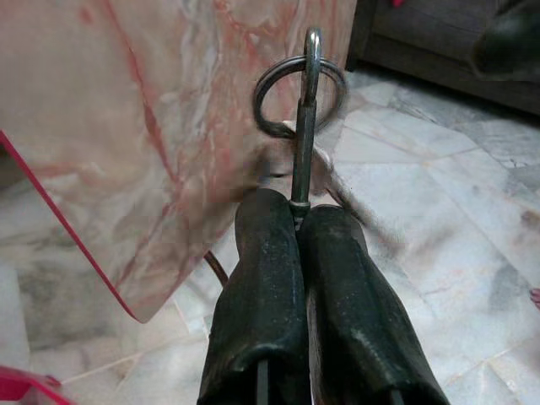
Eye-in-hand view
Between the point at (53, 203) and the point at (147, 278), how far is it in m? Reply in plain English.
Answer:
It's about 0.227 m.
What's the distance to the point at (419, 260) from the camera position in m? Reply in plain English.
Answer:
About 0.986 m from the camera.
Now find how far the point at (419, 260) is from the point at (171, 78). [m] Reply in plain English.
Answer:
Straight line: 0.851 m.
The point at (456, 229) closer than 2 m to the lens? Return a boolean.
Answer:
true
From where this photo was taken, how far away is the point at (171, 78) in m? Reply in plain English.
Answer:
Its depth is about 0.413 m.
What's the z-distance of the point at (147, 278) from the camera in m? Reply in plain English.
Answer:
Approximately 0.533 m.
